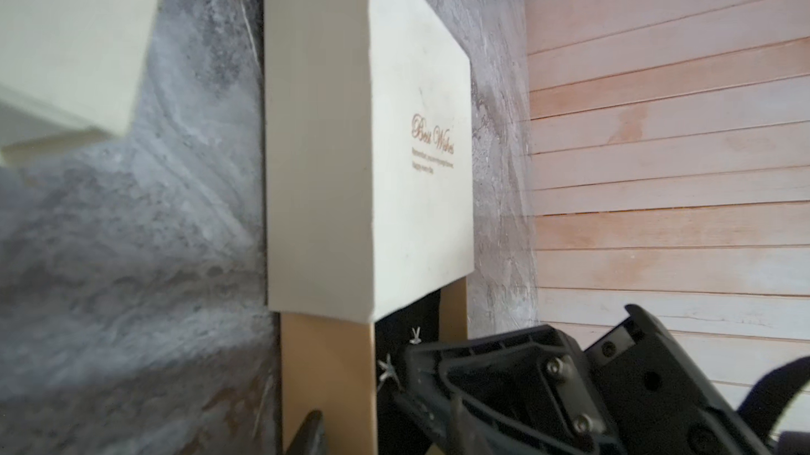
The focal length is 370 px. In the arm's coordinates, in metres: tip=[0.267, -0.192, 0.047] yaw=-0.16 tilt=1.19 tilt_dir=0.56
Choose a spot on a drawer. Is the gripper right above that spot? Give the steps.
Drawer: at (328, 389)
Going straight down, the gripper lands at: (293, 404)
Gap right in the picture ≈ -0.007 m, ignoring height (the point only appears right of the landing spot because of the viewpoint)
Gap up in the picture ≈ 0.007 m
Picture right, in the arm's axes = (cos(yaw), sin(yaw)) = (cos(-0.16), sin(-0.16)) = (0.987, -0.159)
Picture up, in the arm's axes = (-sin(yaw), cos(yaw)) = (0.159, 0.987)
Move = gap right * picture right + gap up * picture up = -0.007 * (0.987, -0.159) + 0.007 * (0.159, 0.987) = (-0.006, 0.008) m
Target = tip + move = (0.267, -0.192) + (-0.006, 0.008) = (0.261, -0.184) m
Length of the move = sqrt((-0.006)^2 + 0.008^2) = 0.010 m
Lined up (within 0.02 m)? 0.010 < 0.02, so yes
